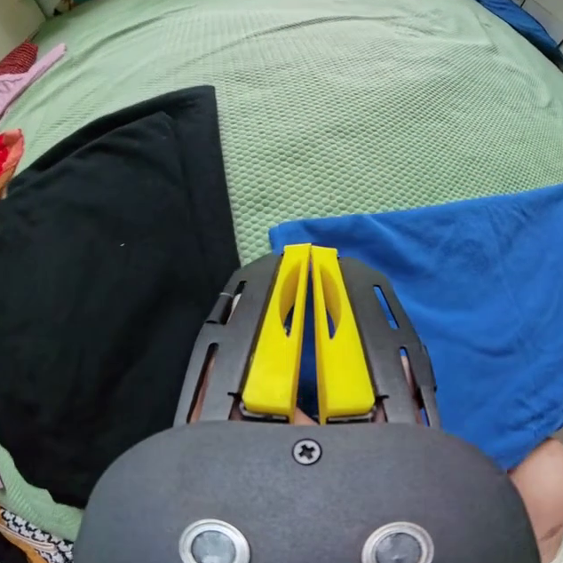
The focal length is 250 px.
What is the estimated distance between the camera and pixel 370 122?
10.25 inches

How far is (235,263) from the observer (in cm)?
21.0

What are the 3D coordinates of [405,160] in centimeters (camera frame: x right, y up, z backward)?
(14.7, 14.5, -25.2)

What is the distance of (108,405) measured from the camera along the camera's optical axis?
0.173 metres

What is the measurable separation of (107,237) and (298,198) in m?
0.188

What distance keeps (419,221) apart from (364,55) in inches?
12.75

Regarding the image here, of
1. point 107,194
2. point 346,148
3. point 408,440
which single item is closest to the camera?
point 408,440

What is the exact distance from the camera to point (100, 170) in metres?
0.207

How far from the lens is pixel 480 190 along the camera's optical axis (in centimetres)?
24.3

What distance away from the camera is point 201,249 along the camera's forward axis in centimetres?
19.9

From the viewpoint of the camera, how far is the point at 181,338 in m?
0.181

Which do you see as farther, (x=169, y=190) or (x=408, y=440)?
(x=169, y=190)

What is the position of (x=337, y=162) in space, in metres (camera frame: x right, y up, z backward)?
(0.060, 0.131, -0.250)

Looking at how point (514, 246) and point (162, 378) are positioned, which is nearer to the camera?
point (162, 378)

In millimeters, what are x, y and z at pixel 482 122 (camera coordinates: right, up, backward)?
(319, 253, -262)

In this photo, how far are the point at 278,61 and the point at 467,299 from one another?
0.416 meters

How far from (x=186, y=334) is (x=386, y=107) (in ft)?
1.165

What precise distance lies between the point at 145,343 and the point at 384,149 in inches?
12.48

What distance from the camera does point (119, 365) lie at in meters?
0.177

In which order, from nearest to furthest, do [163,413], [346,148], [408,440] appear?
[408,440] → [163,413] → [346,148]

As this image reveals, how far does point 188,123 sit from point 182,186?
0.086m

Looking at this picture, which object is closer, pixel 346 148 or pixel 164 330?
pixel 164 330

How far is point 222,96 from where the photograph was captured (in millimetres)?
271
